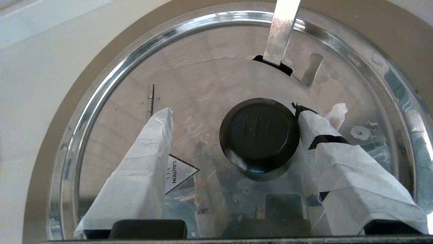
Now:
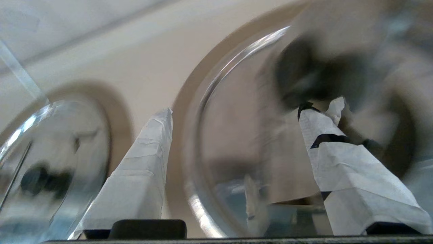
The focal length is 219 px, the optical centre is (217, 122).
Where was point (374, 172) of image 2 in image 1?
on the gripper
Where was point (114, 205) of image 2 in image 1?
on the gripper
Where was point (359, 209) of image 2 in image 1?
on the gripper
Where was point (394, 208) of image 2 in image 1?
on the gripper
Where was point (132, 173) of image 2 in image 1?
on the gripper
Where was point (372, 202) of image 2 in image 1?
on the gripper
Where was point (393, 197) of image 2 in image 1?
on the gripper
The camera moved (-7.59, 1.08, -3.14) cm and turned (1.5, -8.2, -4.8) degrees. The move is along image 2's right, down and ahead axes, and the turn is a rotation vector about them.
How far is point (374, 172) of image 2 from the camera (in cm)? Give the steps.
Match in image 1: it moves with the camera, so can't triangulate
Depth by eye ≈ 7.5 cm
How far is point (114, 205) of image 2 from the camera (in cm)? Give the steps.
Match in image 1: it moves with the camera, so can't triangulate
Depth by eye ≈ 6.6 cm
